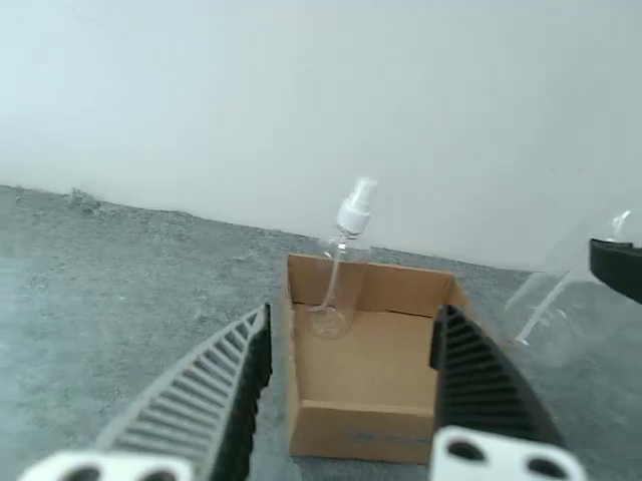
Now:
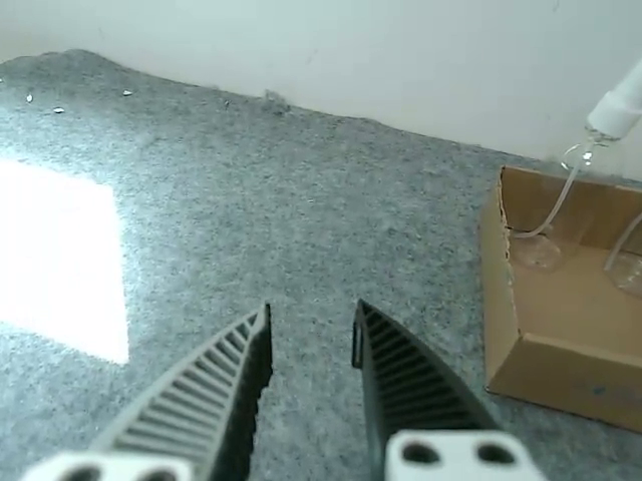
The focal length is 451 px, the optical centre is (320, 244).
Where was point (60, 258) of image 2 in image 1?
out of view
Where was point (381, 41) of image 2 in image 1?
[185, 145]
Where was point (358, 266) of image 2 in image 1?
[169, 357]
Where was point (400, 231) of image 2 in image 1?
[211, 318]
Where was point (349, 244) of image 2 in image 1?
[159, 337]
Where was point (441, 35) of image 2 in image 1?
[236, 142]
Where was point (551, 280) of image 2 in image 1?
[337, 343]
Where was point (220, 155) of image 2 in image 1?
[21, 259]
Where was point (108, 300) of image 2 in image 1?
out of view
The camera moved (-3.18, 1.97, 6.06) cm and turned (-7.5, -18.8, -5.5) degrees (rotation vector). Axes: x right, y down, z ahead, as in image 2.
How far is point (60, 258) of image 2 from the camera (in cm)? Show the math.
Match in image 1: out of view, so can't triangulate
Depth: about 33.9 cm
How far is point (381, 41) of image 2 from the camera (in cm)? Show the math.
Match in image 1: (185, 145)
Lens distortion: small
With the camera's turn undone = (185, 145) rotated by (7.5, 18.8, 5.5) degrees = (347, 80)
Parallax in y = 80 - 41 = 39 px
Pixels from centre = 80 - 244 = -164 px
Depth = (focal length * move down - pixels from centre * move ahead) / parallax = (451 * 1.97 - (-164) * 6.06) / 39 = (888.47 - (-993.84)) / 39 = 1882.31 / 39 = 48.3 cm
